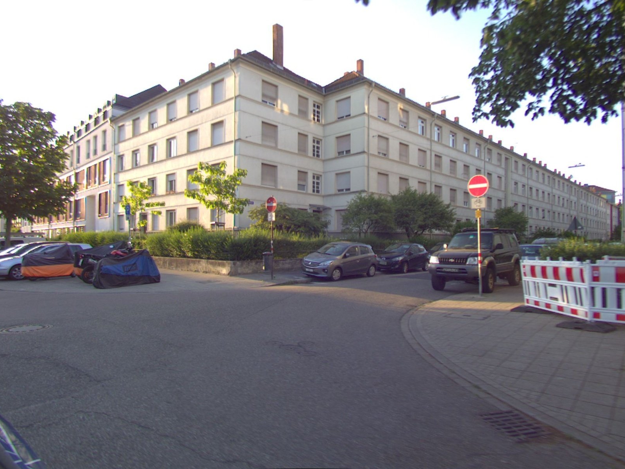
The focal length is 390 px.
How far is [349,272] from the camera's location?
16.3m

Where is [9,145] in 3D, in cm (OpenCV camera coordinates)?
(-1663, -476, 2126)

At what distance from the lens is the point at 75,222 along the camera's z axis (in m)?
51.4

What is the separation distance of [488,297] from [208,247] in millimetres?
11541

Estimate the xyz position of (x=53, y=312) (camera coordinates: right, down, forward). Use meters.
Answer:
(-5.49, 1.61, 8.25)

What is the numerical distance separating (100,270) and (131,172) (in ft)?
92.9

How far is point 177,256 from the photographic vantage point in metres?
19.0

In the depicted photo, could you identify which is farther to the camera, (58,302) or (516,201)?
(516,201)

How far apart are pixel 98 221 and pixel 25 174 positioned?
25915 millimetres

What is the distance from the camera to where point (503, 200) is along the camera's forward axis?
52.9 meters

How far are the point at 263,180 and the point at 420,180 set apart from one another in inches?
638

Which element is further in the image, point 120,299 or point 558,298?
point 120,299

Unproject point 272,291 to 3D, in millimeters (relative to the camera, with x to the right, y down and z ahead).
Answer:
(-1187, 1655, 11636)

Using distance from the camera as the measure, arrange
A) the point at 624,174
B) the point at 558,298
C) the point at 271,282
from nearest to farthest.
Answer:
the point at 558,298, the point at 271,282, the point at 624,174

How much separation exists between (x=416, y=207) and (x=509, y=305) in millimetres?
19747

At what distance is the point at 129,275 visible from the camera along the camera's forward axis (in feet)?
44.4

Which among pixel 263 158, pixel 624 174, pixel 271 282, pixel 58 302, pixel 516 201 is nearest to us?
pixel 58 302

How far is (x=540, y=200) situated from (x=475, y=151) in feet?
88.5

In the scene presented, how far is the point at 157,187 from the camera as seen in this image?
114 ft

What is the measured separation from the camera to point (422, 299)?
10.5 metres

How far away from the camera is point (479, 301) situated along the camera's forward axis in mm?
9822

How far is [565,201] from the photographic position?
77949 millimetres

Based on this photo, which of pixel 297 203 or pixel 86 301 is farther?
pixel 297 203
